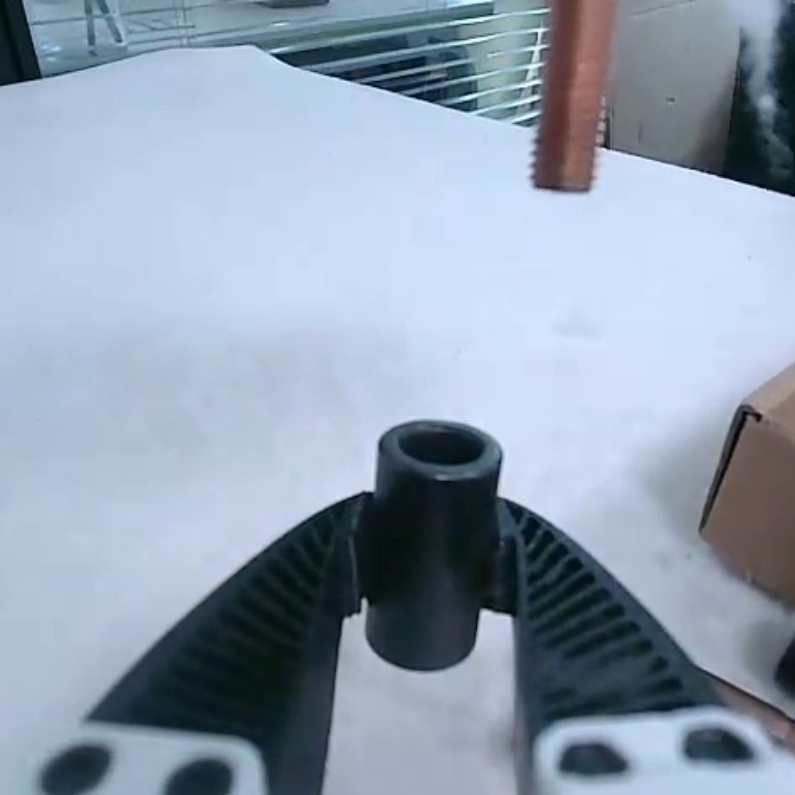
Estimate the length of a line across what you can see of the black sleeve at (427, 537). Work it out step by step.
Real span ~ 4.2 cm
Edge pixels: (424, 670), (430, 421)
Span in the image = sqrt((430 - 424)**2 + (670 - 421)**2) = 249 px
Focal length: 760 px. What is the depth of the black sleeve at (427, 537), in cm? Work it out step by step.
Depth = focal length * real span / span in the image = 760 * 4.2 / 249 = 12.8 cm
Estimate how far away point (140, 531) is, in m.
0.213
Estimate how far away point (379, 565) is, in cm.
12.4
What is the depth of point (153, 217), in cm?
39.8
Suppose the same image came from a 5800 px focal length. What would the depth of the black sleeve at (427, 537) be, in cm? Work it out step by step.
Depth = focal length * real span / span in the image = 5800 * 4.2 / 249 = 97.8 cm
